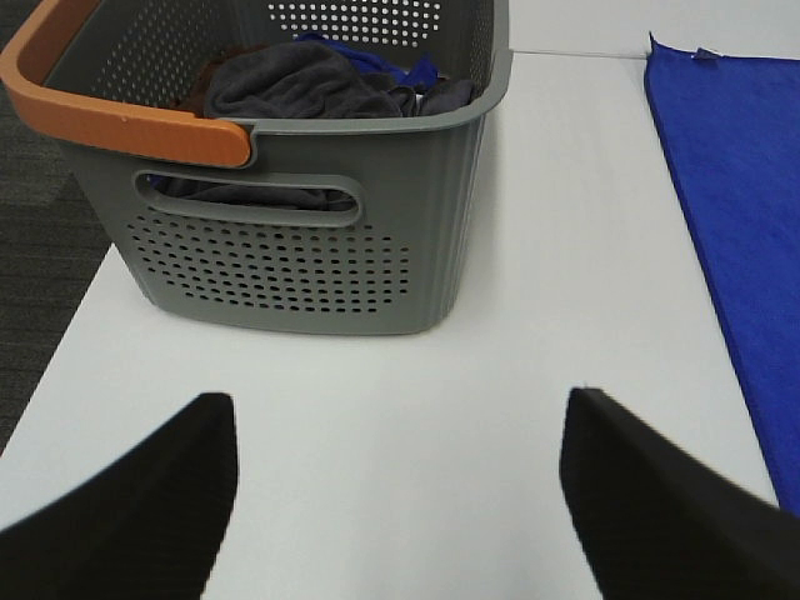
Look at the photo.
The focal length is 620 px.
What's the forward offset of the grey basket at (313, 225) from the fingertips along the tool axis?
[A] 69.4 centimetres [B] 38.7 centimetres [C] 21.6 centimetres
[C]
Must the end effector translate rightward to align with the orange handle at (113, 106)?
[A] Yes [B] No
[B]
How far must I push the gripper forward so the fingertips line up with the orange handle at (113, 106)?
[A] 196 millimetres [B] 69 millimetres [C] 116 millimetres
[A]
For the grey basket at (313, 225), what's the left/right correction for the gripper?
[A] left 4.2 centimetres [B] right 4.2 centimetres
[A]
